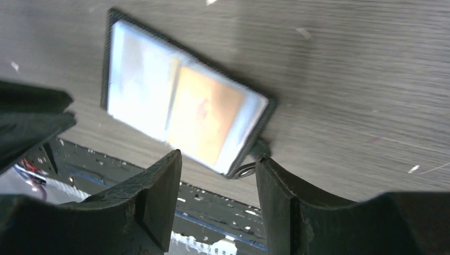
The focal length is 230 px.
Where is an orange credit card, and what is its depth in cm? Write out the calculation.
Position in the image: (208, 101)
Edges: (173, 105), (229, 130)
Apparent span = √((229 − 173)² + (130 − 105)²) = 61 px
True span ≈ 5.4 cm
Depth = focal length × true span ÷ apparent span = 230 × 5.4 ÷ 61 = 20.4 cm
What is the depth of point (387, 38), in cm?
13.1
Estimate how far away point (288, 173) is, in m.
0.104
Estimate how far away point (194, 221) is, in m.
0.300
